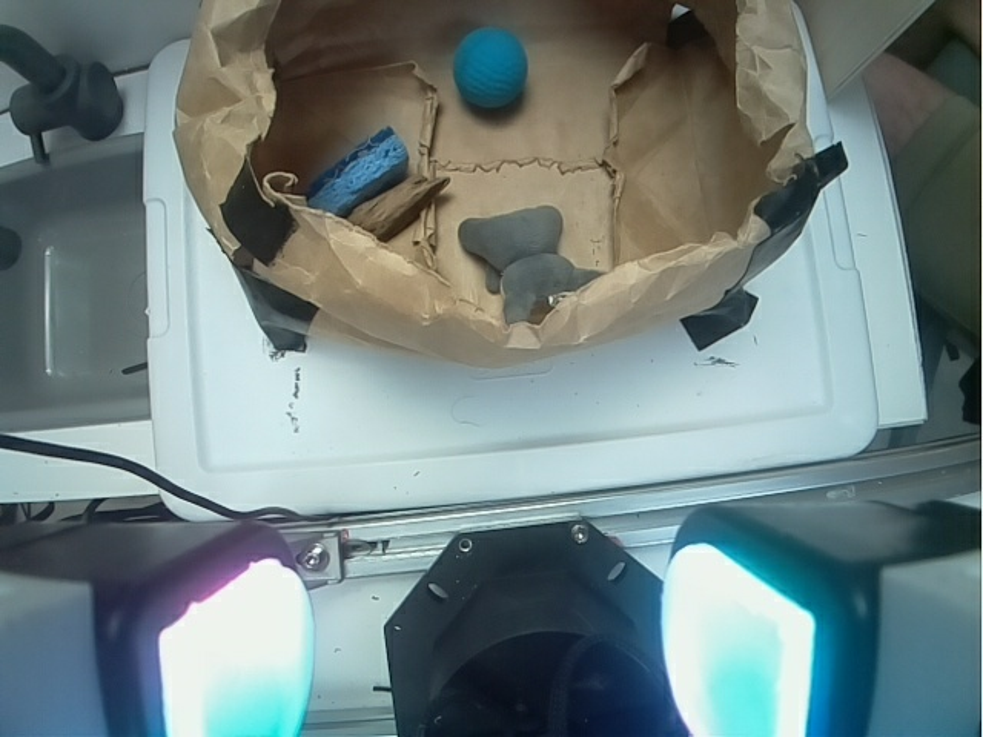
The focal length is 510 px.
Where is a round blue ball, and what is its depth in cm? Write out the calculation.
Position in the image: (489, 60)
Endpoints: (453, 68), (527, 68)
Apparent span = 527 − 453 = 74 px
Real span ≈ 4.2 cm
Distance = focal length × real span ÷ apparent span = 510 × 4.2 ÷ 74 = 28.9 cm
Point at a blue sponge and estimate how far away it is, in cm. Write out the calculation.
Position in the image: (377, 165)
Endpoints: (346, 157), (371, 198)
Apparent span = √((371 − 346)² + (198 − 157)²) = 48 px
Real span ≈ 2.4 cm
Distance = focal length × real span ÷ apparent span = 510 × 2.4 ÷ 48 = 25.5 cm
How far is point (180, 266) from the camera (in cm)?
29.7
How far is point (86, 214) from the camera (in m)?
0.31
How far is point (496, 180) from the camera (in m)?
0.29
